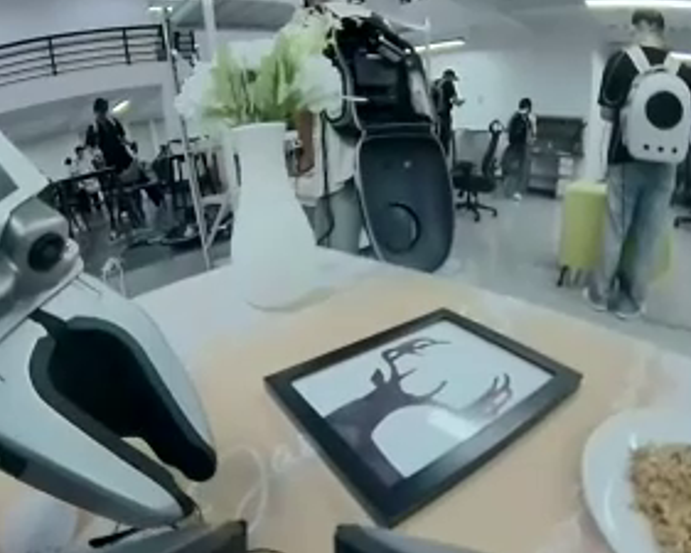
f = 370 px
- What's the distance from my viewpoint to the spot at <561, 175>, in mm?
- roughly 4615 millimeters
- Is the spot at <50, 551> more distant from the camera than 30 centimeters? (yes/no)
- no
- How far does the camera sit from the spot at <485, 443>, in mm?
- roughly 205 millimeters
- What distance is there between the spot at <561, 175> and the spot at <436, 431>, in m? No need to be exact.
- roughly 5.42 meters
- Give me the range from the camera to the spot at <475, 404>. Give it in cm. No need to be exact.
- roughly 24 centimeters
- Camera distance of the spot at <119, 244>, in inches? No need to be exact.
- roughly 119 inches
